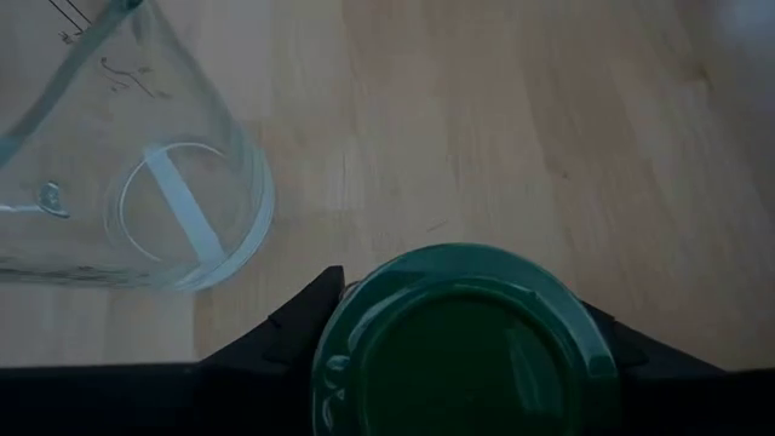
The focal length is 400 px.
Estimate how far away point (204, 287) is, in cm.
18.4
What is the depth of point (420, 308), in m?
0.063
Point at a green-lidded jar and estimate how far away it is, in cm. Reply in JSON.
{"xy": [464, 351], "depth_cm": 6.2}
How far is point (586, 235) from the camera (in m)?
0.175
